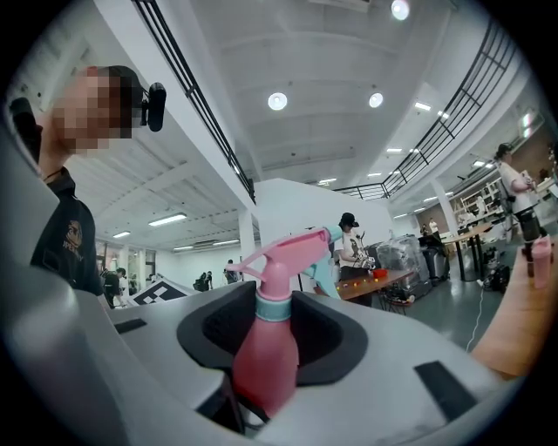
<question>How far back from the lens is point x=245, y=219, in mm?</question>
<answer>2672 millimeters</answer>
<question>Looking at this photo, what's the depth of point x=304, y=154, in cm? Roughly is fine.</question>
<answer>467 centimeters</answer>
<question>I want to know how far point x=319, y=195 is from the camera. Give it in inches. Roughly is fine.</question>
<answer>127 inches</answer>
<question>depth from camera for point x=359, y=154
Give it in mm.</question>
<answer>4659 millimeters</answer>
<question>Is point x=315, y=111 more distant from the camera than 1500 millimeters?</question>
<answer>yes</answer>
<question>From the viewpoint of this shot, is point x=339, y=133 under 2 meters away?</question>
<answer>no</answer>
